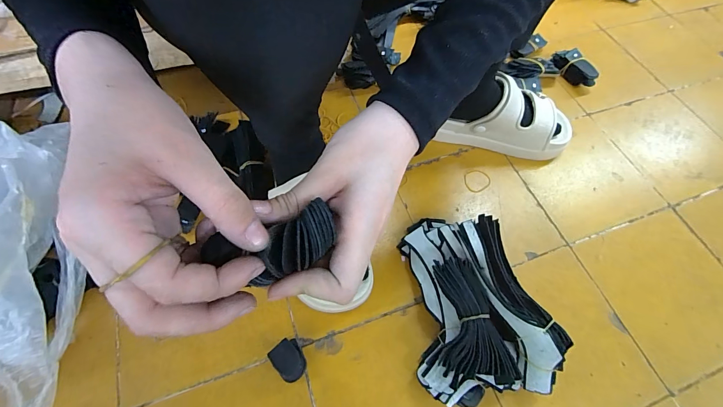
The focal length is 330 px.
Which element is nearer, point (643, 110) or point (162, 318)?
point (162, 318)

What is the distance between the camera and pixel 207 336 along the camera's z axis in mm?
405

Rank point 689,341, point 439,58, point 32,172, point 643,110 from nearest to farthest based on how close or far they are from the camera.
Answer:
point 439,58
point 32,172
point 689,341
point 643,110

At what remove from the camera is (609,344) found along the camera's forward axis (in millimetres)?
419

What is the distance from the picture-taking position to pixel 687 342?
419 millimetres

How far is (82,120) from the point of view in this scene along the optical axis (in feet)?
0.489

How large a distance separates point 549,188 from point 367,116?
17.30 inches

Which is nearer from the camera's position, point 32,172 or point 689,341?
point 32,172

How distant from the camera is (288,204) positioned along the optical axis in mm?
183

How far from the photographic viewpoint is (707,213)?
518 mm

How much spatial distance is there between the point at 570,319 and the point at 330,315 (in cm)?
31.5

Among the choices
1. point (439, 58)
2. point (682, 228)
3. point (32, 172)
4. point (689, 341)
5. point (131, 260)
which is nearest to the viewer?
point (131, 260)

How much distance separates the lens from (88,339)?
1.286 ft

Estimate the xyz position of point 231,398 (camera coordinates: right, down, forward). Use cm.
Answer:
(-14.8, 22.1, 37.5)

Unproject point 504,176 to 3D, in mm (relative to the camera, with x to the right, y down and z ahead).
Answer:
(230, -43, 533)

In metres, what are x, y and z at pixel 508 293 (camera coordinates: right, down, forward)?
(0.165, 0.101, 0.370)

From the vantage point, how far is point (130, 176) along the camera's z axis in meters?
0.138

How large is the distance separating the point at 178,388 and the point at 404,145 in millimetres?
380

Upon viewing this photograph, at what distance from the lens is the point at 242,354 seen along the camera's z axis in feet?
1.297

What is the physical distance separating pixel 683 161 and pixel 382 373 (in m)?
0.607

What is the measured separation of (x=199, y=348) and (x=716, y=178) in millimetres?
818

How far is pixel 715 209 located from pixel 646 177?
0.109m
